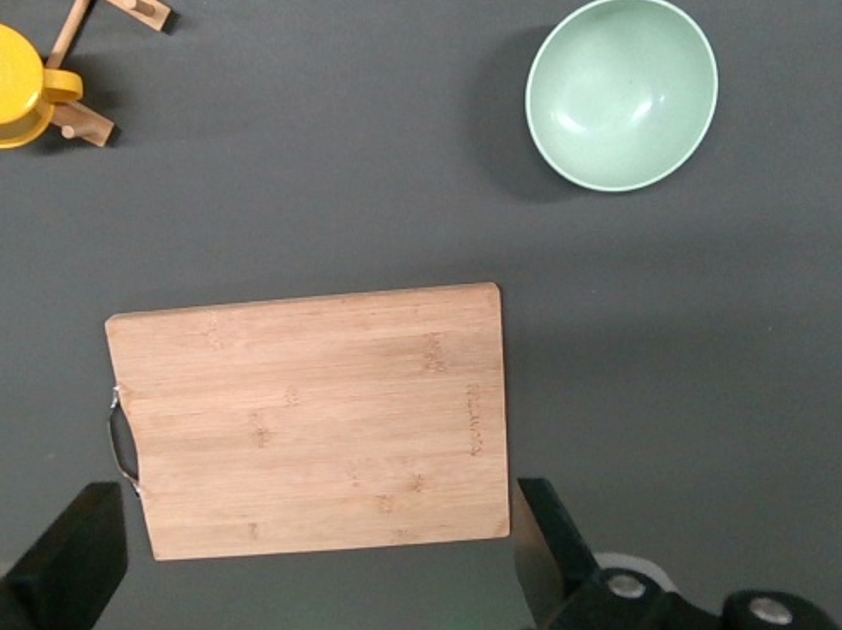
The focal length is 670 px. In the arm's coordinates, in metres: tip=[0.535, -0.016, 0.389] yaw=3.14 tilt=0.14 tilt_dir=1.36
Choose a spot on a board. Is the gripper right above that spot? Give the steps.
Board: at (310, 420)
Where the gripper would land: (364, 236)
Offset right in the image ≈ -0.050 m
Offset up in the image ≈ -0.159 m
Image right, in the arm's axes = (cos(yaw), sin(yaw)) = (cos(3.14), sin(3.14)) = (-1.000, 0.002)
Image up, in the arm's axes = (-sin(yaw), cos(yaw)) = (-0.002, -1.000)
Move = offset right * image right + offset up * image up = -0.050 * (-1.000, 0.002) + (-0.159) * (-0.002, -1.000) = (0.050, 0.159) m
Goal = tip + move = (0.535, -0.016) + (0.050, 0.159) = (0.585, 0.143) m
Distance to move = sqrt(0.050^2 + 0.159^2) = 0.167 m
Lined up (within 0.02 m)? 0.167 >= 0.02, so no
